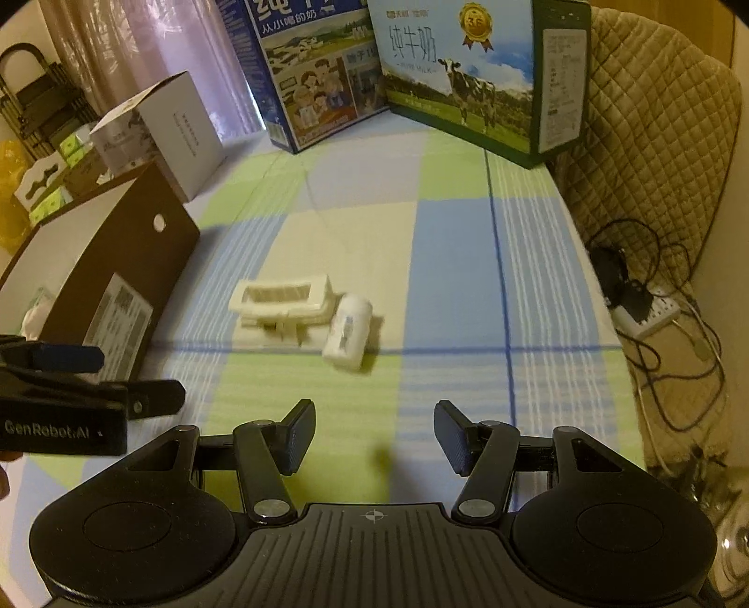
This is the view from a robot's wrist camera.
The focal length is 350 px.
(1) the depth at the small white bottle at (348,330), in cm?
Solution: About 23.9 cm.
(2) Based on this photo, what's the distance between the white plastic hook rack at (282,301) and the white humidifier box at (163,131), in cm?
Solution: About 35.0 cm.
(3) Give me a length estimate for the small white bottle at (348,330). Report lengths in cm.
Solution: About 5.3 cm.
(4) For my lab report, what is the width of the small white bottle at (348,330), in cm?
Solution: About 2.7 cm.
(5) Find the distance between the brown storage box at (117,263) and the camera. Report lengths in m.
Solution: About 0.261 m.
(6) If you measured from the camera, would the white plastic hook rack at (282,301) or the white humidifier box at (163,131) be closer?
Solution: The white plastic hook rack.
